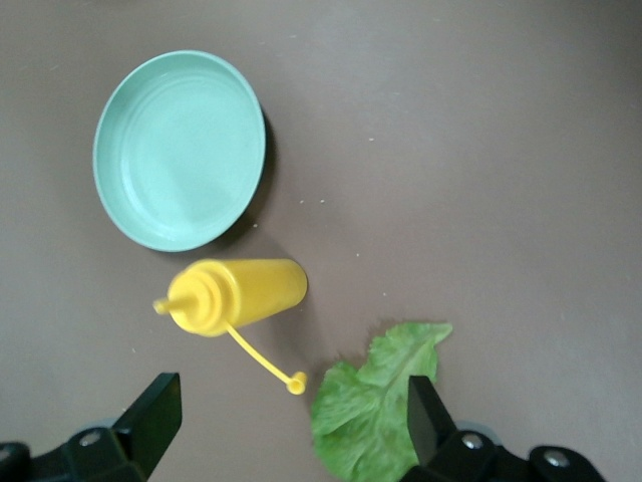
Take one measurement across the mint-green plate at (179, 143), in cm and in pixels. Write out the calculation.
Physical size ≈ 19.7 cm
Edge pixels: (179, 51), (179, 250)
Apparent size = 250 - 51 = 199 px
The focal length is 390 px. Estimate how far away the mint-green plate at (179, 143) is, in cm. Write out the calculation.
Depth = focal length * physical size / apparent size = 390 * 19.7 / 199 = 38.6 cm
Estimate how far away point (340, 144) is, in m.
0.363
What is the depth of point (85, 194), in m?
0.445
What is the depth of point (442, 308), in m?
0.336
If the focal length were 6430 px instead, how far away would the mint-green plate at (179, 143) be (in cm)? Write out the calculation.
Depth = focal length * physical size / apparent size = 6430 * 19.7 / 199 = 636.5 cm
